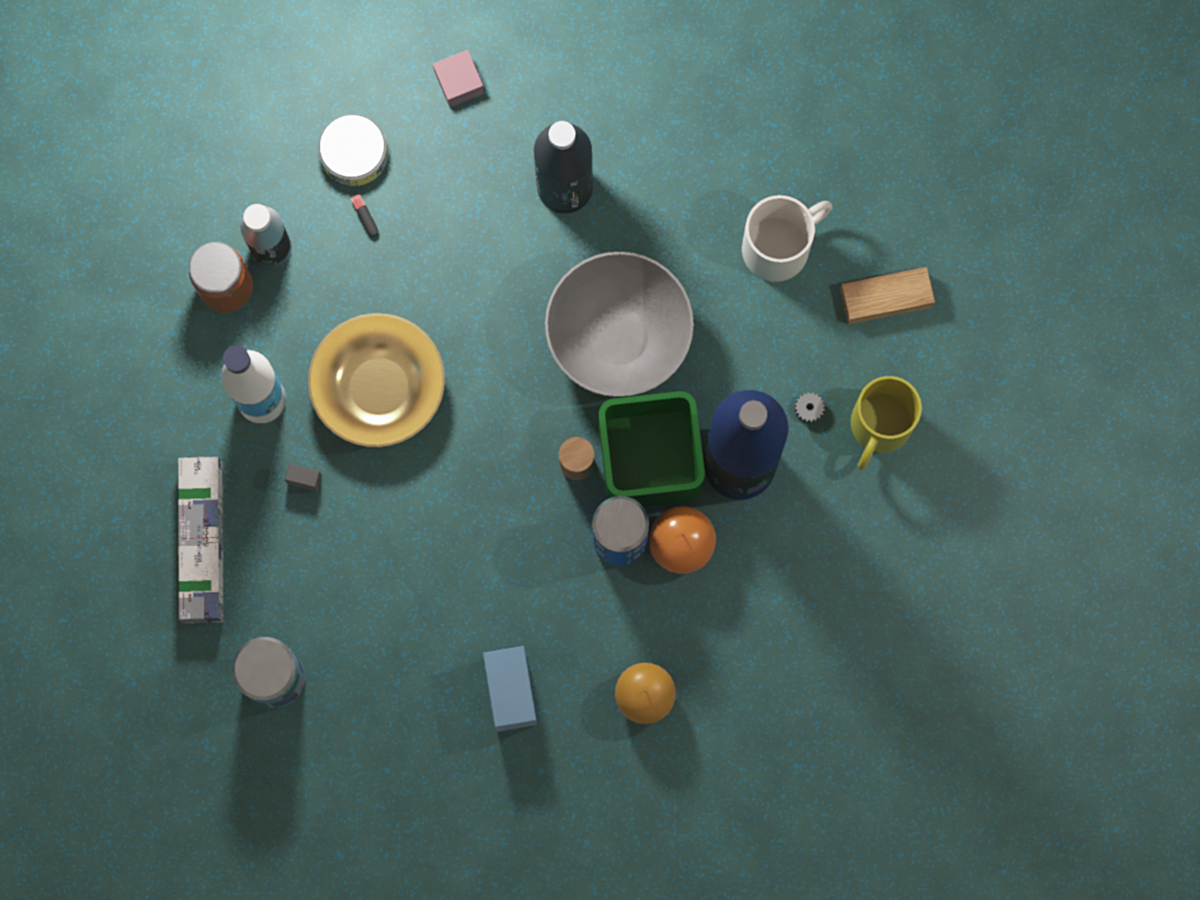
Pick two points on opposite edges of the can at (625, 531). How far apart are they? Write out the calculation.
Real size ≈ 6.3 cm
Edge pixels: (593, 531), (647, 531)
Size in the image = 647 - 593 = 54 px
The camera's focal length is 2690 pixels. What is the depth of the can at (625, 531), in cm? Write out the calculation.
Depth = focal length * real size / size in the image = 2690 * 6.3 / 54 = 313.8 cm
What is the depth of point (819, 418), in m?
3.285
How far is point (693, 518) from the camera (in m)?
3.206
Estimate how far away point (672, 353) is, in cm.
328.5
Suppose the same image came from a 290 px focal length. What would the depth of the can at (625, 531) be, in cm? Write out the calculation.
Depth = focal length * real size / size in the image = 290 * 6.3 / 54 = 33.8 cm
